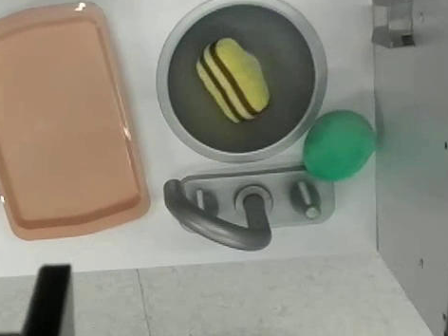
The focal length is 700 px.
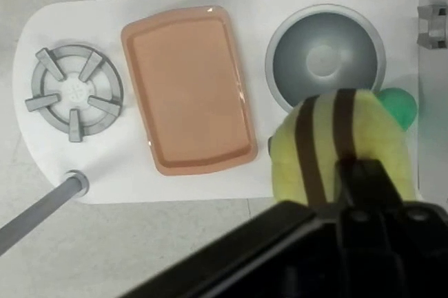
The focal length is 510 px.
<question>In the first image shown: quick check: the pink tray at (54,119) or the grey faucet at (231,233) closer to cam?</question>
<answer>The grey faucet is nearer.</answer>
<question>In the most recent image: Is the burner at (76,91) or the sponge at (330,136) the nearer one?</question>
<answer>The sponge is nearer.</answer>
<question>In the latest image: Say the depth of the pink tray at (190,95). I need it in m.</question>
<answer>It's 0.705 meters away.</answer>
